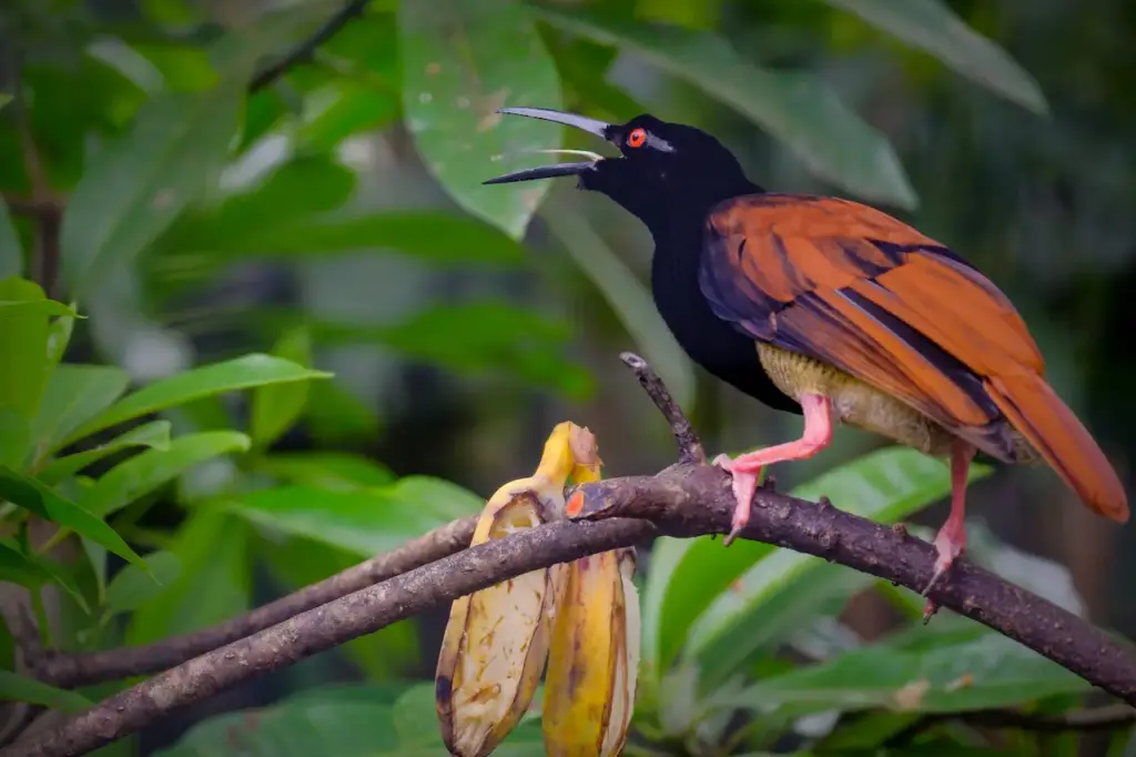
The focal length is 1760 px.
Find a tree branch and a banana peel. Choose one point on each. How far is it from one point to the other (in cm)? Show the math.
Tree branch: pixel (254, 618), depth: about 68.6 cm
Banana peel: pixel (545, 628), depth: about 63.2 cm
Offset in the image plane: about 11.4 cm
Depth offset = 68.6 - 63.2 = 5.4 cm
Straight-line distance = sqrt(offset in the image plane^2 + depth offset^2) = sqrt(11.4^2 + 5.4^2) = 12.6 cm
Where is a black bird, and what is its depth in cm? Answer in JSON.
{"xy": [835, 318], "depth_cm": 63.9}
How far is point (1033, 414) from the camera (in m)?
0.609
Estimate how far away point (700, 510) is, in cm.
59.3
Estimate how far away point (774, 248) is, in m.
0.660
